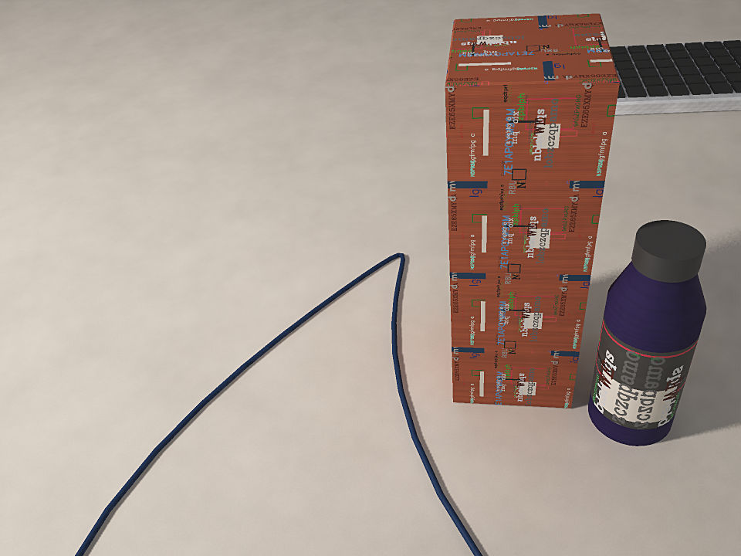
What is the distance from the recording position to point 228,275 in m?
0.53

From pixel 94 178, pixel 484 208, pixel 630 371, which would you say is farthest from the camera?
pixel 94 178

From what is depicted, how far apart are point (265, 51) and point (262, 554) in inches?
25.91

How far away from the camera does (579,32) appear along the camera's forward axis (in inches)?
12.17

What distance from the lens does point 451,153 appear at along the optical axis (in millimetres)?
302

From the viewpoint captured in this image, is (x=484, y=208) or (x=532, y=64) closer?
(x=532, y=64)

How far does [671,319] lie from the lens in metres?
0.32

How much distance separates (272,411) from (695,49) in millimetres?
579

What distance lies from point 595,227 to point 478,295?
2.69 inches

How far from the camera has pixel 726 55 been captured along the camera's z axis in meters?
0.69

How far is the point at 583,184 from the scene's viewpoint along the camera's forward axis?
304 mm

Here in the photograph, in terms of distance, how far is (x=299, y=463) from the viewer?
1.284 ft

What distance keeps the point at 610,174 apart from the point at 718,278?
5.63 inches

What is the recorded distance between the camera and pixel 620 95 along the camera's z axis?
64.8 cm

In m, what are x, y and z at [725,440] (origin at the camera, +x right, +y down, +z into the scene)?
(0.193, 0.089, 0.377)

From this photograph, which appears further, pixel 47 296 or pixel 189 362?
pixel 47 296

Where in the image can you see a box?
[524, 200]

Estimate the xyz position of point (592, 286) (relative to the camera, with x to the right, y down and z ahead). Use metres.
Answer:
(0.154, 0.006, 0.479)
